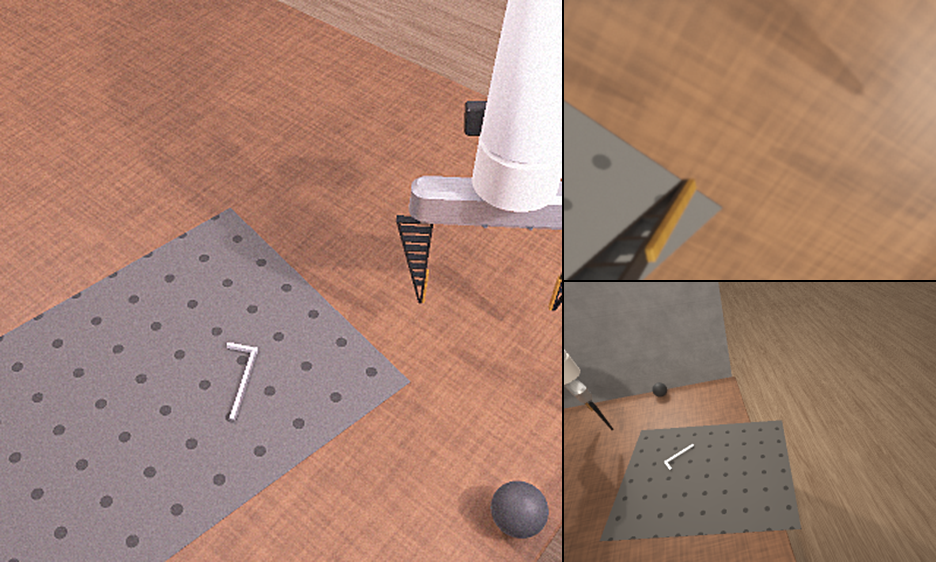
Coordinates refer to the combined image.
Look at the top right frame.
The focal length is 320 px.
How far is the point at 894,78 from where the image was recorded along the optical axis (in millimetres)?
160

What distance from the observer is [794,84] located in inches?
6.79

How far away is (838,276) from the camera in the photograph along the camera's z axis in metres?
0.244

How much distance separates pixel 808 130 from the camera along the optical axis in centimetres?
18.5

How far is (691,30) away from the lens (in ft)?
0.548

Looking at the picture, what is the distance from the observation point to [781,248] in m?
0.236

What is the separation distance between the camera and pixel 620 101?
0.641 ft

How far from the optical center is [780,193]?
213mm

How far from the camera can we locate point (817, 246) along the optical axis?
0.232 metres
